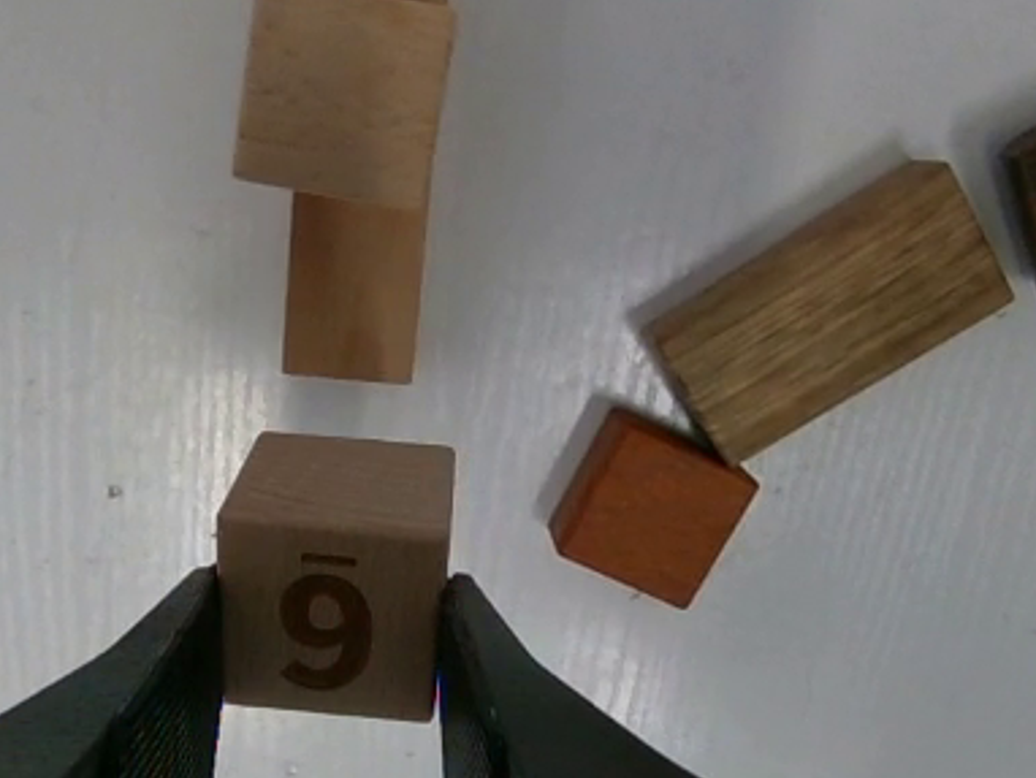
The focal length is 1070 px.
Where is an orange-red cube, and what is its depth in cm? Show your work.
Position in the image: (652, 505)
Endpoints: (579, 473), (722, 549)
Apparent size = sqrt((722 - 579)^2 + (549 - 473)^2) = 162 px
True size ≈ 3.2 cm
Distance from the camera = focal length * true size / apparent size = 1070 * 3.2 / 162 = 21.1 cm
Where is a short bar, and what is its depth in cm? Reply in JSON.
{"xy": [351, 291], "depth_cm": 19.3}
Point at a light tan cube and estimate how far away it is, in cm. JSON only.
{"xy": [337, 573], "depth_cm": 13.4}
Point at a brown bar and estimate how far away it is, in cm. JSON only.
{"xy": [828, 307], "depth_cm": 19.2}
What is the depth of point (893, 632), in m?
0.226
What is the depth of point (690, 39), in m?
0.192
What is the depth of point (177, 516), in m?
0.223
